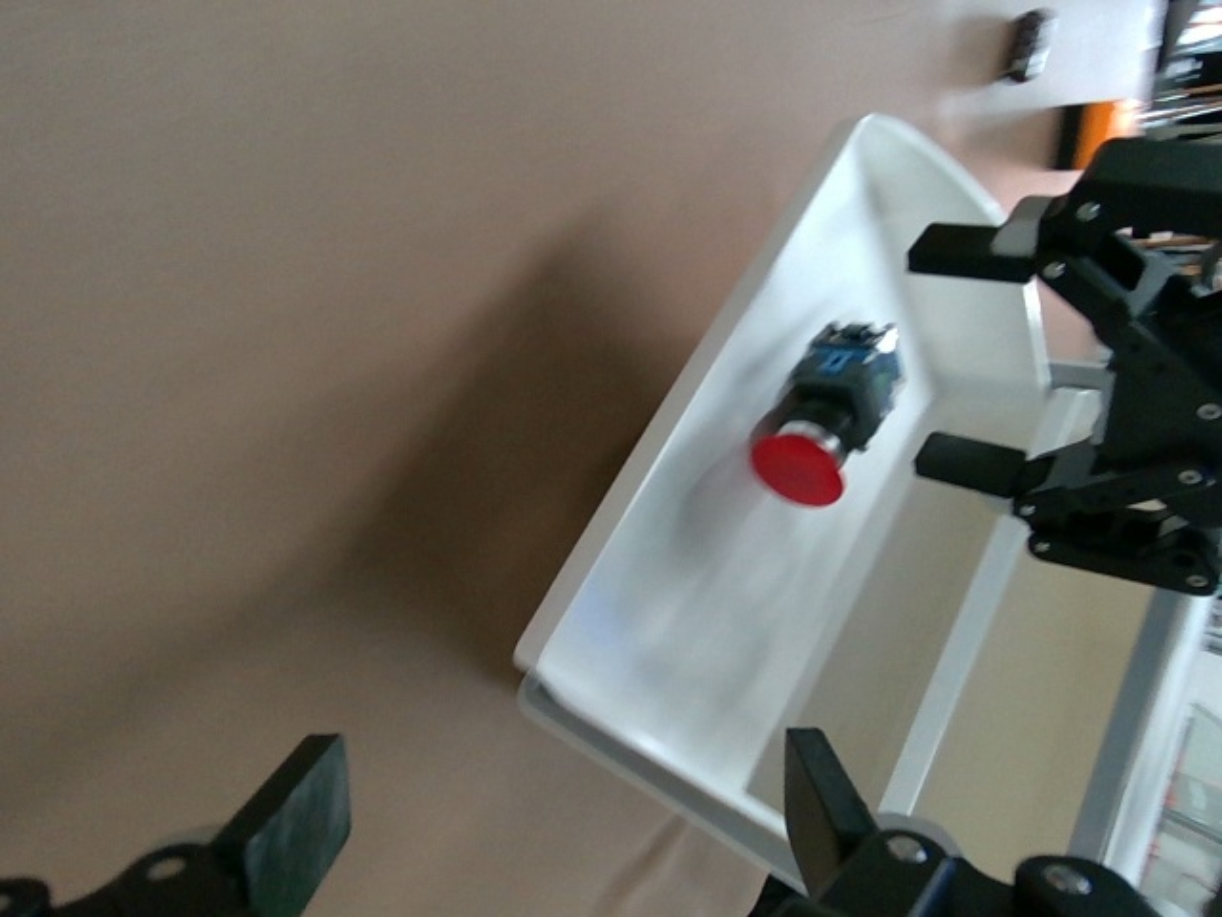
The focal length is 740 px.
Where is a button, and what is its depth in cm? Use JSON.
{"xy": [825, 409], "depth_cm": 28.8}
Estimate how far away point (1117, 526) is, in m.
0.291
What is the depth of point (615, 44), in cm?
38.3
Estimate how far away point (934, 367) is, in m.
0.396
